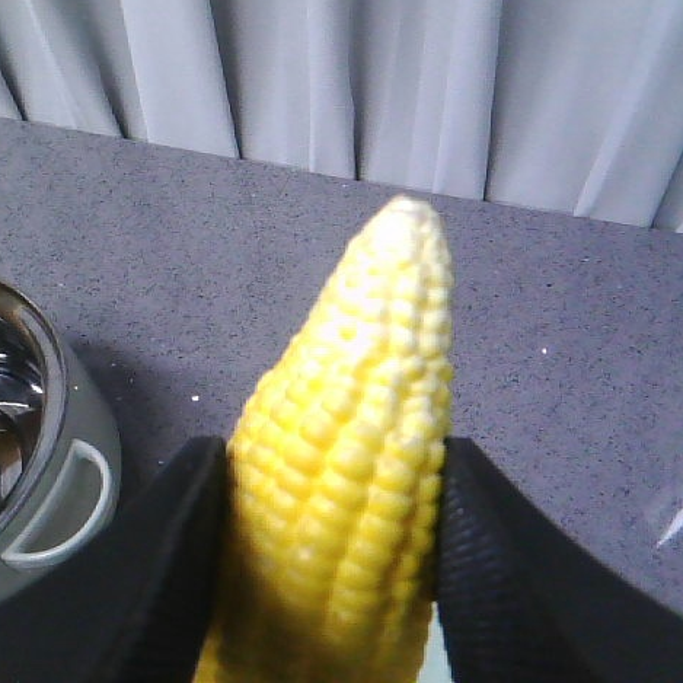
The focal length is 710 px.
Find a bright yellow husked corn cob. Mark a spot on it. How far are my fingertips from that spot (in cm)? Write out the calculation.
Where the fingertips would meet: pixel (335, 490), depth ≈ 12.0 cm
Bright yellow husked corn cob: pixel (325, 589), depth ≈ 10.4 cm
Forward = object depth - fingertip depth = 10.4 - 12.0 = -1.6 cm
Right of the fingertips ≈ -0.2 cm
Down from the fingertips ≈ 1.0 cm
Straight-line distance = √(forward² + right² + down²) = √((-1.6)² + (-0.2)² + 1.0²) = 1.9 cm
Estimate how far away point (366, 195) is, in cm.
70.1
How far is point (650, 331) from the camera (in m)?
0.59
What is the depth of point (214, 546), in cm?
10.5
